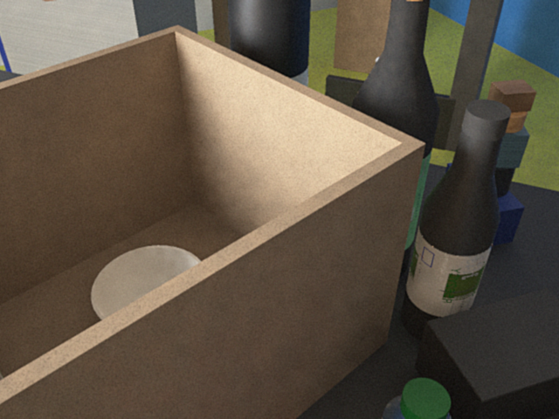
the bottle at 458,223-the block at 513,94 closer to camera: The bottle
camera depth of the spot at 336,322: 43cm
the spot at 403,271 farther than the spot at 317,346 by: 16cm
